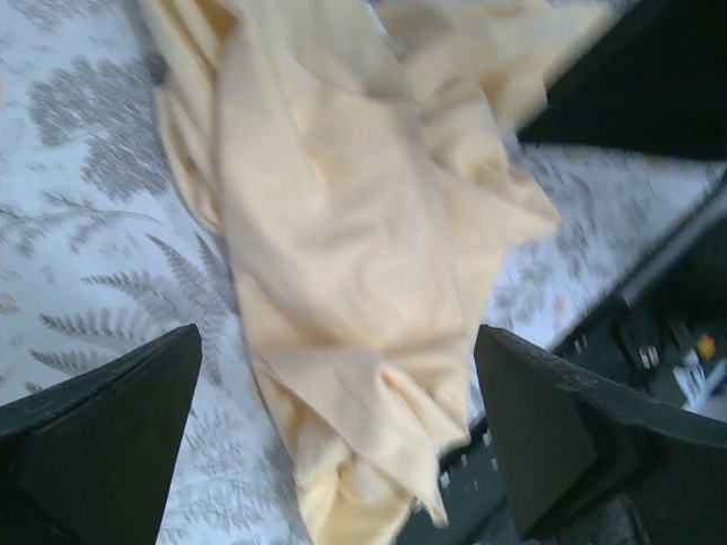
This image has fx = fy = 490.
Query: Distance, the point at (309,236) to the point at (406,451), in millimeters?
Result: About 130mm.
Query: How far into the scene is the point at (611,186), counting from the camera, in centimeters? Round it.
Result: About 44cm.
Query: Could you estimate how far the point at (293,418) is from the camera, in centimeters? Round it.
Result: About 29cm.
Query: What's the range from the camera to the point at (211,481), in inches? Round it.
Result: About 11in.
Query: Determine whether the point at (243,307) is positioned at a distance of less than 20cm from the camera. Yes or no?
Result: No.
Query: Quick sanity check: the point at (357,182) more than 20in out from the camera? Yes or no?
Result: No.
